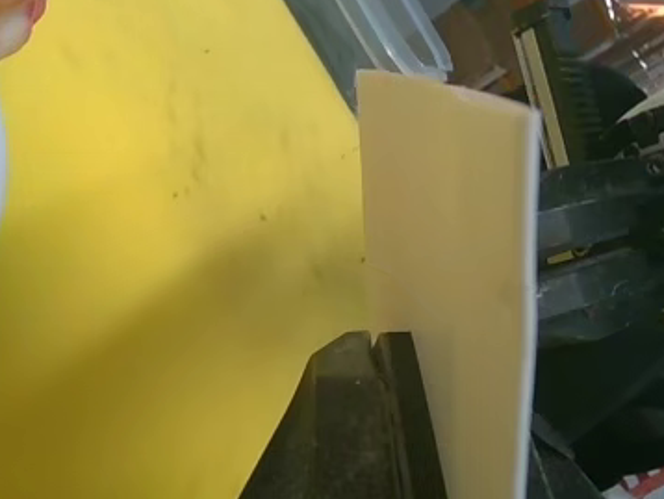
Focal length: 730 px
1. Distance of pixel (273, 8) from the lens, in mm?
426
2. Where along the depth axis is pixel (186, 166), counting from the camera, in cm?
24.3
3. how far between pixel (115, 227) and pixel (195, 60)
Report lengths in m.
0.116
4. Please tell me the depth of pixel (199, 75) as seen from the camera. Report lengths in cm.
28.6
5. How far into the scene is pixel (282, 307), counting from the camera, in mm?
249
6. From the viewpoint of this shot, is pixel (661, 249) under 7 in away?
yes
